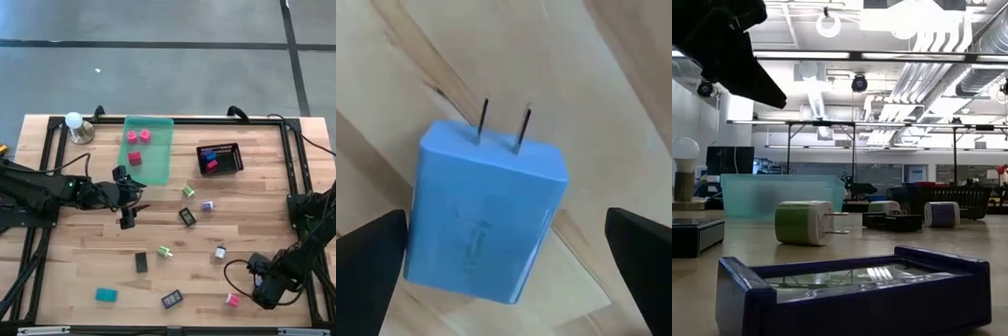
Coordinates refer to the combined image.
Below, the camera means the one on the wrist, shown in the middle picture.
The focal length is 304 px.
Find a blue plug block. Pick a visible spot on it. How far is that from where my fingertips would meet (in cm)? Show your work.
Where the fingertips would meet: pixel (513, 219), depth ≈ 10.9 cm
Blue plug block: pixel (482, 224), depth ≈ 9.5 cm
Ahead = object depth − fingertip depth = 9.5 − 10.9 = -1.4 cm
Right of the fingertips ≈ -1.1 cm
Down from the fingertips ≈ -0.1 cm
Straight-line distance = √(ahead² + right² + down²) = √((-1.4)² + (-1.1)² + (-0.1)²) = 1.8 cm
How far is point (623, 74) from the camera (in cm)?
10.0
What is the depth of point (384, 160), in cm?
12.3
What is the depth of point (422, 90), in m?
0.109
